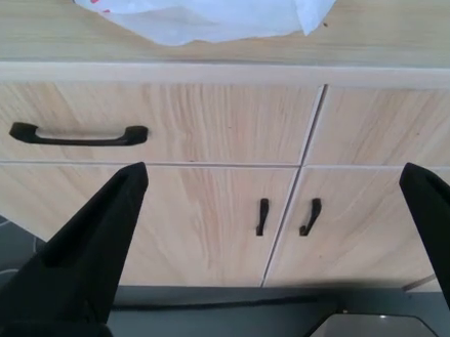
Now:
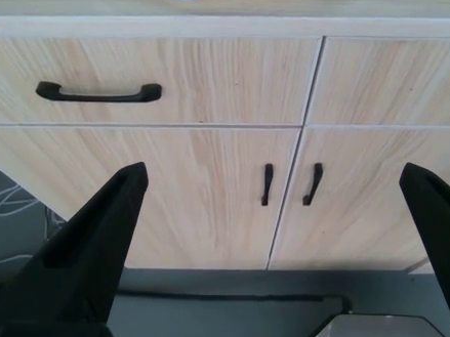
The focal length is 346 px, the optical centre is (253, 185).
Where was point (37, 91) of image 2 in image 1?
[11, 133]
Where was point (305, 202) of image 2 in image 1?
[303, 232]
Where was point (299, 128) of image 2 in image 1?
[297, 167]
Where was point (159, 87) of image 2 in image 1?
[145, 129]
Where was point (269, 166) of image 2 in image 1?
[264, 200]
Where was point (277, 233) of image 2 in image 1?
[272, 256]
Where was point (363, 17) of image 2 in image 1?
[369, 67]
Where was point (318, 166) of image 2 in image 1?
[316, 201]
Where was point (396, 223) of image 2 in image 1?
[395, 249]
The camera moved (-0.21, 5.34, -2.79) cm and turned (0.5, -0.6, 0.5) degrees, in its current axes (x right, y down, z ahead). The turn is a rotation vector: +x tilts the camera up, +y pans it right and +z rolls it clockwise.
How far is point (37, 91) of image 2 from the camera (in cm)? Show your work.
In image 1: (11, 133)
Lens distortion: small
Without the rotation = (11, 133) rotated by (-0.5, 0.6, -0.5) degrees = (16, 139)
Disparity in y = 139 - 91 = 48 px
Pixels from centre = 139 - 185 = -46 px
Depth = (focal length * move down - pixels from centre * move ahead) / disparity = (346 * 5.34 - (-46) * (-2.79)) / 48 = (1847.64 - 128.34) / 48 = 1719.3 / 48 = 35.8 cm
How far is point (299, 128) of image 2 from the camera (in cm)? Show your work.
In image 1: (297, 167)
Lens distortion: small
Without the rotation = (297, 167) rotated by (-0.5, 0.6, -0.5) degrees = (301, 170)
Disparity in y = 170 - 128 = 42 px
Pixels from centre = 170 - 185 = -15 px
Depth = (focal length * move down - pixels from centre * move ahead) / disparity = (346 * 5.34 - (-15) * (-2.79)) / 42 = (1847.64 - 41.85) / 42 = 1805.79 / 42 = 43.0 cm
